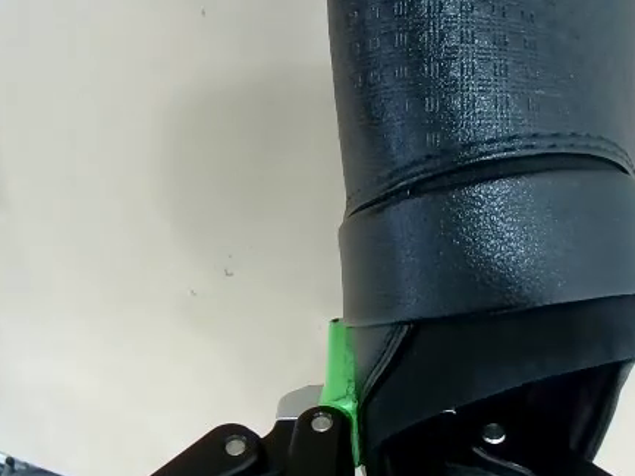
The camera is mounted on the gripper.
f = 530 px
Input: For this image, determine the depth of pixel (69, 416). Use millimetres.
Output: About 370 mm
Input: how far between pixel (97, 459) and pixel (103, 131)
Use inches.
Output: About 12.3 in
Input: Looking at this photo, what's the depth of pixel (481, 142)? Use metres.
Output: About 0.081 m
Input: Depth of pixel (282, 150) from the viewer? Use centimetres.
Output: About 21.3 cm
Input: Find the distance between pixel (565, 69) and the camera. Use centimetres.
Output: About 8.0 cm
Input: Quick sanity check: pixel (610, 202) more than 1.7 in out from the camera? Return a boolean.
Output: True
